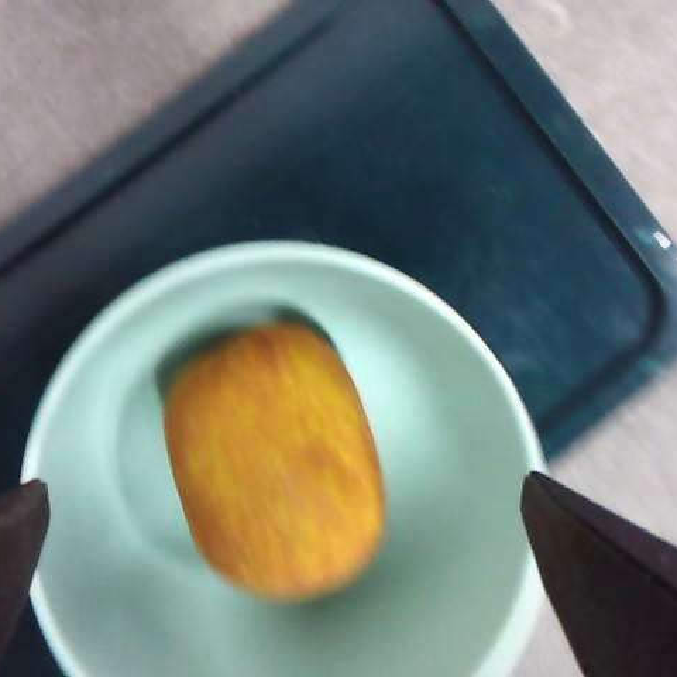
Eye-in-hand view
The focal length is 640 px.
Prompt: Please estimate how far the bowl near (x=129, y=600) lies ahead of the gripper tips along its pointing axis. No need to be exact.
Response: Roughly 0.04 metres

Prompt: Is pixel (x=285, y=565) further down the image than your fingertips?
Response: Yes

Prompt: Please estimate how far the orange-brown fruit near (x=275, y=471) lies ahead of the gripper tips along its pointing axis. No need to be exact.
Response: Roughly 0.03 metres

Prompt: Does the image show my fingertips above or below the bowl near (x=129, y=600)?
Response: Above

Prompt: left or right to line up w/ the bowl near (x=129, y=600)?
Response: Left

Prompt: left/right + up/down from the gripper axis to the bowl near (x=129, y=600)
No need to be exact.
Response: Left: 0.04 metres, down: 0.06 metres

